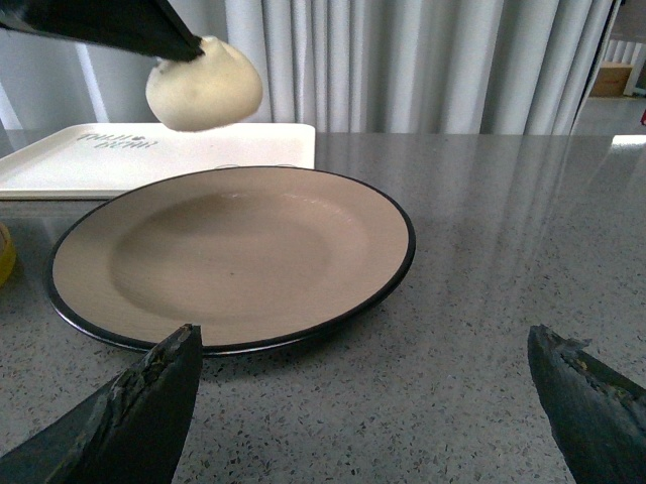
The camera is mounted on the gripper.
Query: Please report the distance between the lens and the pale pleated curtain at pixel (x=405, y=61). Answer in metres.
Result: 0.616 m
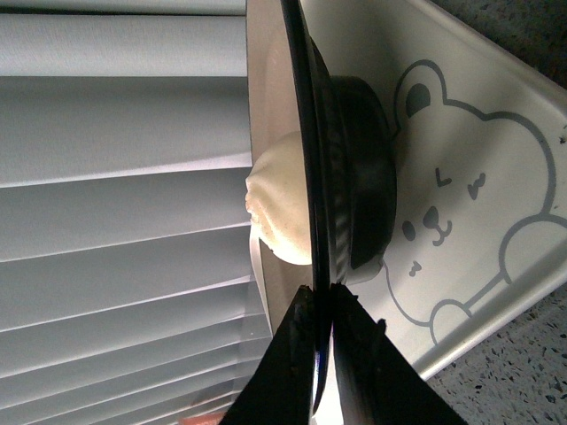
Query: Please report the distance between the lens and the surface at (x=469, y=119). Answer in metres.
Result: 0.126 m
